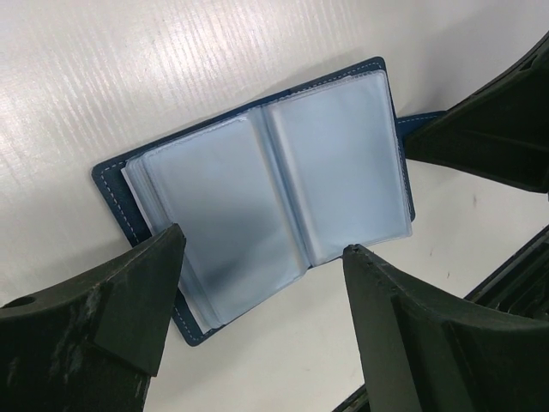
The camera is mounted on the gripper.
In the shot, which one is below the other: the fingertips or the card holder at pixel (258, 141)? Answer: the fingertips
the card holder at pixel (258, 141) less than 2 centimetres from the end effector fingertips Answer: nope
